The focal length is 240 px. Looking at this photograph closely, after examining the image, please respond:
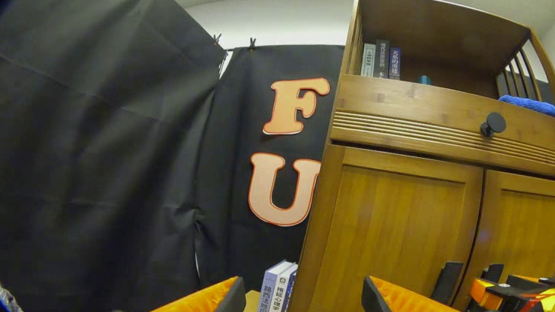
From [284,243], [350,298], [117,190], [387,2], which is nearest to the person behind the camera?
[350,298]

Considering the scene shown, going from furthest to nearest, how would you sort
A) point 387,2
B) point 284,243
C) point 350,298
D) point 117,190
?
point 284,243
point 117,190
point 387,2
point 350,298

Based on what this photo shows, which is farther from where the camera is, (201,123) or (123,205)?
(201,123)

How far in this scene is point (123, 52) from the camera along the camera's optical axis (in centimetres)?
61.6

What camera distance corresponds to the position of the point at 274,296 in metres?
0.606

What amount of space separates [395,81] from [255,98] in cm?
80.5

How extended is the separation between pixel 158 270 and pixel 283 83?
1105 mm

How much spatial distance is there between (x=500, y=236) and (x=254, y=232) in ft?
3.008

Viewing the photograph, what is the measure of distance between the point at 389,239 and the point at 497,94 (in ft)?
2.677

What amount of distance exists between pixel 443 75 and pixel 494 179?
0.599 m

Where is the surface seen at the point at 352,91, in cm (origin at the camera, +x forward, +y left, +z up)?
(41.5, -13.6, 13.7)

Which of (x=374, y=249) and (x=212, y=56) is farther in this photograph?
(x=212, y=56)

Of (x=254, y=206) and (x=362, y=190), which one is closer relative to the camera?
(x=362, y=190)

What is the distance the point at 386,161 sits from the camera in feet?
1.164

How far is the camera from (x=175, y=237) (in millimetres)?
901

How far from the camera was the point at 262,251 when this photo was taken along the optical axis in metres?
0.970

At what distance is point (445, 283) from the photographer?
25.4cm

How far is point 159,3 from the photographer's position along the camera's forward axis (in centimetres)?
66.0

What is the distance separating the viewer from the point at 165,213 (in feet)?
2.928

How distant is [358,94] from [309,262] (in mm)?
349

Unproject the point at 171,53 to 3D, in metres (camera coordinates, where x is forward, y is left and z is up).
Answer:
(0.822, 0.441, 0.467)

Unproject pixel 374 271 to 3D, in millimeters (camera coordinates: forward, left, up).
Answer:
(325, -152, -214)

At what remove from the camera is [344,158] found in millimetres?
378
